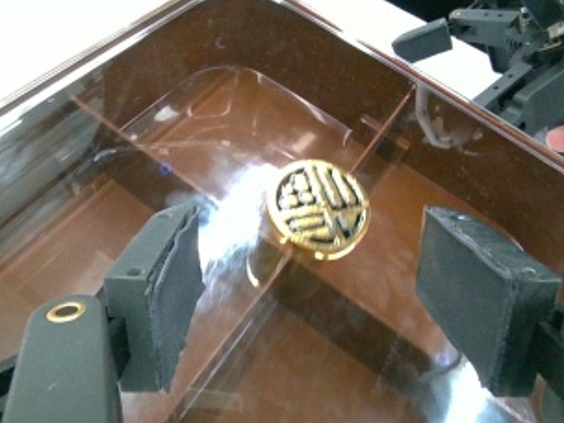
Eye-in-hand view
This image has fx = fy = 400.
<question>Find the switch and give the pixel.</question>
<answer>I can't tell, because I don't see any switch.</answer>
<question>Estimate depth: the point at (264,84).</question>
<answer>approx. 0.266 m</answer>
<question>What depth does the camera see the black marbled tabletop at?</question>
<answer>The camera can't see the black marbled tabletop from here.</answer>
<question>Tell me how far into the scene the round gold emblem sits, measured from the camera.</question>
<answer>approx. 0.121 m</answer>
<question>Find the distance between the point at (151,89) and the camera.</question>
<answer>approx. 0.231 m</answer>
